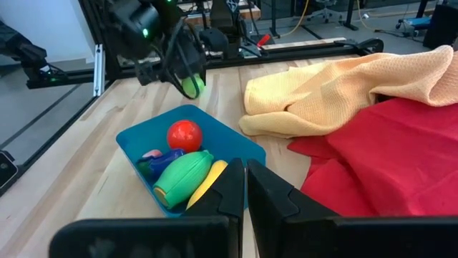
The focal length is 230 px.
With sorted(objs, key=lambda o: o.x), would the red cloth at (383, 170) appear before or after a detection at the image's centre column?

after

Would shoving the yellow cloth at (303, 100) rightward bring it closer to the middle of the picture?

no

